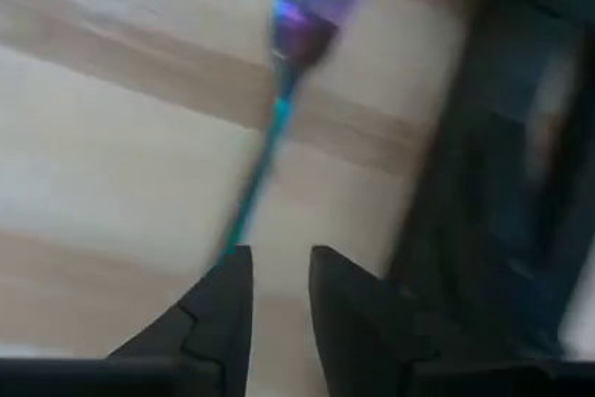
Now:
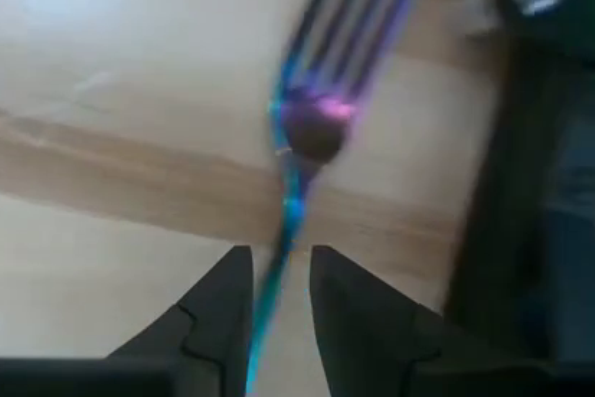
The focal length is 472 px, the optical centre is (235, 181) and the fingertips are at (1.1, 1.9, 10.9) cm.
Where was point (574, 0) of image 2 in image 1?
out of view
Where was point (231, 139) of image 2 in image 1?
[240, 40]
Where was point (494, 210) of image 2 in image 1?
[453, 121]
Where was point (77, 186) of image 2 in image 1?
[128, 71]
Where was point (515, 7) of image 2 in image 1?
out of view
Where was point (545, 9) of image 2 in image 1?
out of view
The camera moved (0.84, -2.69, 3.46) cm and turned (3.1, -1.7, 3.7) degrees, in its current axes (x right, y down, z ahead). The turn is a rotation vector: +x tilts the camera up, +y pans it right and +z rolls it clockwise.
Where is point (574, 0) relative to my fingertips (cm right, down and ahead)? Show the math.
Match in image 1: out of view, so can't triangulate
Depth ≈ 11.8 cm
Right of the camera = (x − centre x) × depth ÷ focal length = (574 − 235) × 11.8 ÷ 472 = 8.5 cm
Down from the camera = (y − centre y) × depth ÷ focal length = (0 − 181) × 11.8 ÷ 472 = -4.5 cm
Offset = (right, down, depth) − fingertips = (8.5, -4.5, 11.8) − (1.1, 1.9, 10.9) = (7.4, -6.4, 0.9) cm
Between the fingers? no
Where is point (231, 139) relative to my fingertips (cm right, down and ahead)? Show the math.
Match in image 1: (240, 40)
Lens distortion: small
With the camera's turn undone = (240, 40) rotated by (-3.1, 1.7, -3.7) degrees = (246, 67)
Disparity in y = 67 − 139 = -72 px
Pixels from centre = 67 − 181 = -114 px
Depth = (focal length × move down − pixels from centre × move ahead) ÷ disparity = (472 × (-2.69) − (-114) × 3.46) ÷ (-72) = (-1269.68 − (-394.44)) ÷ (-72) = -875.24 ÷ (-72) = 12.2 cm
Right of the camera = (x − centre x) × depth ÷ focal length = (231 − 235) × 12.2 ÷ 472 = -0.1 cm
Down from the camera = (y − centre y) × depth ÷ focal length = (139 − 181) × 12.2 ÷ 472 = -1.1 cm
Offset = (right, down, depth) − fingertips = (-0.1, -1.1, 12.2) − (1.1, 1.9, 10.9) = (-1.2, -3.0, 1.3) cm
Between the fingers? no
